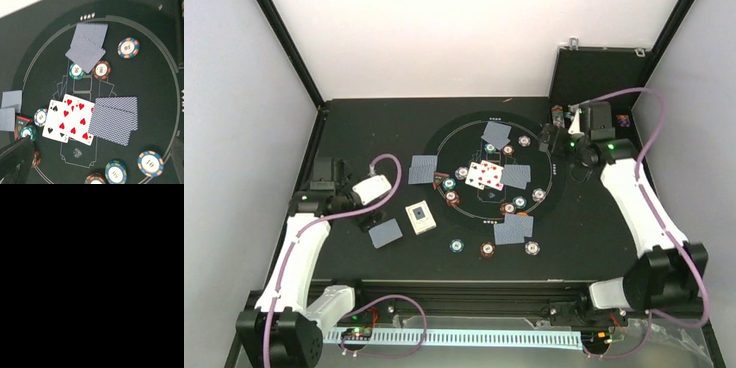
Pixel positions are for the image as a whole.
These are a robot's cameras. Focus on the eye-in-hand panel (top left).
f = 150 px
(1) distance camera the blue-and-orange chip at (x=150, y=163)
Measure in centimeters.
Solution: About 24.5cm.
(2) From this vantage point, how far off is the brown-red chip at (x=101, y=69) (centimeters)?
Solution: Depth: 31.7cm.
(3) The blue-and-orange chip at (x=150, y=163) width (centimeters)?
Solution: It's about 4.1cm across.
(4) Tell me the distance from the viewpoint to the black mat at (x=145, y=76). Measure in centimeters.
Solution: Around 28.4cm.
